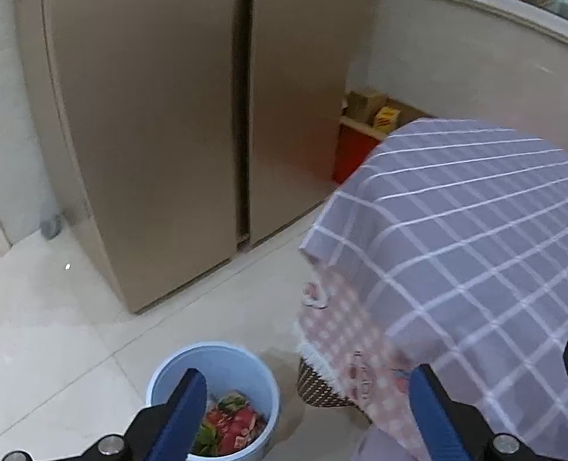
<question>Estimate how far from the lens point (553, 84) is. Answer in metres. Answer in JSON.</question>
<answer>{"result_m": 0.909}</answer>
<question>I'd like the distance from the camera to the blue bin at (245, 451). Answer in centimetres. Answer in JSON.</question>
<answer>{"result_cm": 49.5}</answer>
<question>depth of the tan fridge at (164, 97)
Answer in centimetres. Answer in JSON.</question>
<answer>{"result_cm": 71.5}</answer>
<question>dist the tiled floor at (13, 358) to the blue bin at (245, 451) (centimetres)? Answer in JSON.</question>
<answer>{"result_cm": 85.7}</answer>
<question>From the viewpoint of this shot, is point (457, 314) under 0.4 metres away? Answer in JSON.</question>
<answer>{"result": true}</answer>
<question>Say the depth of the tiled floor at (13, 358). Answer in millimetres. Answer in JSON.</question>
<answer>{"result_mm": 827}</answer>
